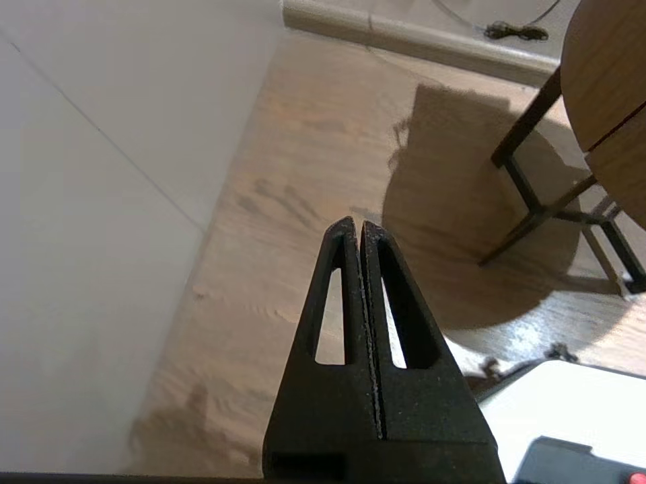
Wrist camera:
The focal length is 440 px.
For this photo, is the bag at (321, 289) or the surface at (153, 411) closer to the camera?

No bag in view, so I can't say.

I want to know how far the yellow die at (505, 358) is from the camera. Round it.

I don't see the yellow die anywhere in the frame.

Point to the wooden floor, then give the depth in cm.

(307, 174), 95 centimeters

